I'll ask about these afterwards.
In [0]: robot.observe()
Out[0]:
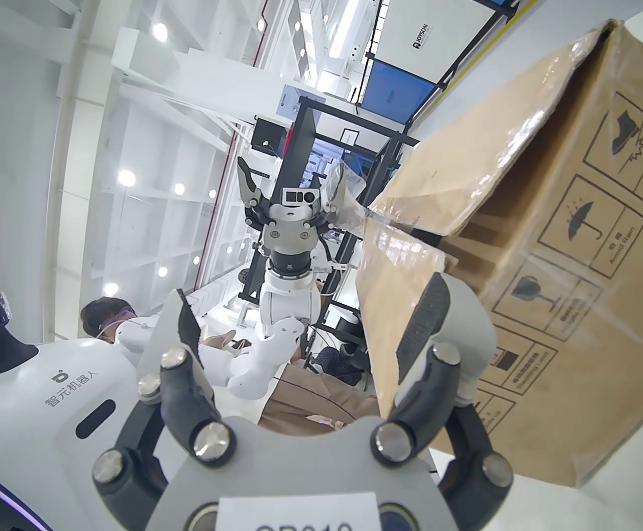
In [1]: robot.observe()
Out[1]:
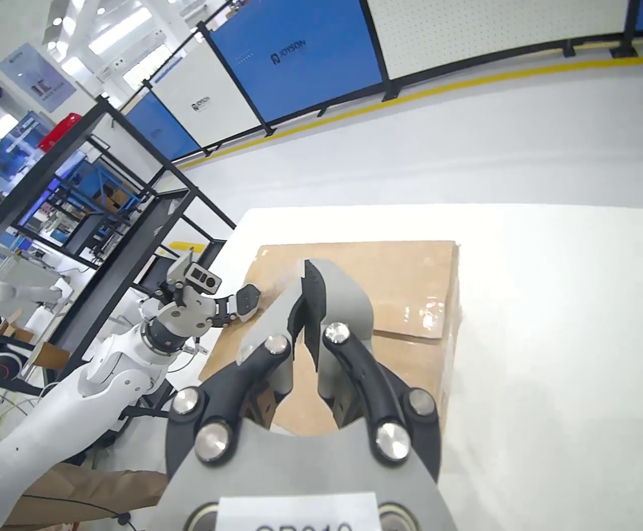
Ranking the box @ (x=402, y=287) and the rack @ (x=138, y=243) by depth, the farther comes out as the rack.
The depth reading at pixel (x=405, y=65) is 179.4 centimetres.
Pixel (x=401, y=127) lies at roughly 173.7 centimetres from the camera.
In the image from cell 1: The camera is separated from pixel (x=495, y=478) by 26.9 centimetres.
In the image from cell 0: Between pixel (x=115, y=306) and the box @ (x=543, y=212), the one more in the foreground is the box @ (x=543, y=212).
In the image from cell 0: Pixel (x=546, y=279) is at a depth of 11.4 centimetres.
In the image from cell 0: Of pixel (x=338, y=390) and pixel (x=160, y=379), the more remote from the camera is pixel (x=338, y=390).
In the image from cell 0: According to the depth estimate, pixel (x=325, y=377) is 102.5 centimetres from the camera.
